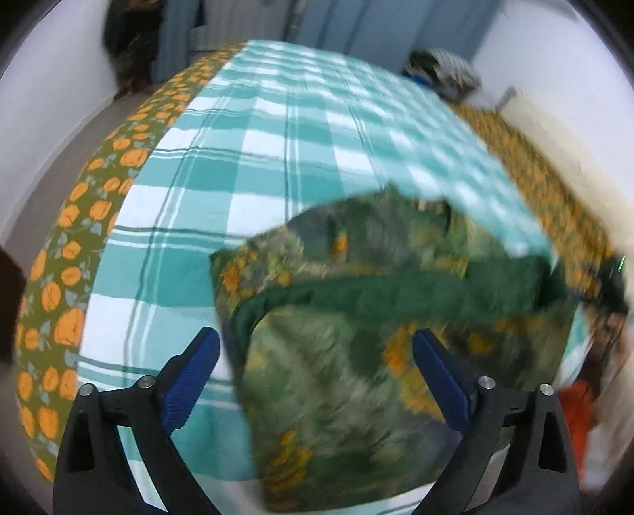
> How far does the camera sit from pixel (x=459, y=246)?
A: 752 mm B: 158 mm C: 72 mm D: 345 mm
D
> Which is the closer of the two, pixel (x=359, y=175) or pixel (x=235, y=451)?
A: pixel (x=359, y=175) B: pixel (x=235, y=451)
B
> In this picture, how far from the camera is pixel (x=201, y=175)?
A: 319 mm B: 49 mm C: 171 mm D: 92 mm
A
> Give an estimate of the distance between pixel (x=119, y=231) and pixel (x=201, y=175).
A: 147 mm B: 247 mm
A
